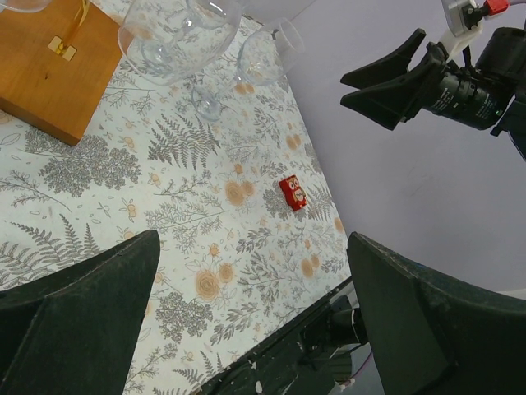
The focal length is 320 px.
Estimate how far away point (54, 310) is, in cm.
7.3
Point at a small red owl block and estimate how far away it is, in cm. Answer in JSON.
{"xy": [294, 193], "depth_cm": 67.0}
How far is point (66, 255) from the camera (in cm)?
32.5
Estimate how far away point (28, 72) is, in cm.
33.8
